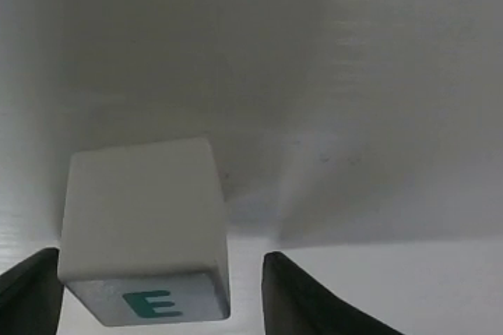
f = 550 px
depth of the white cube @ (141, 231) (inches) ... 4
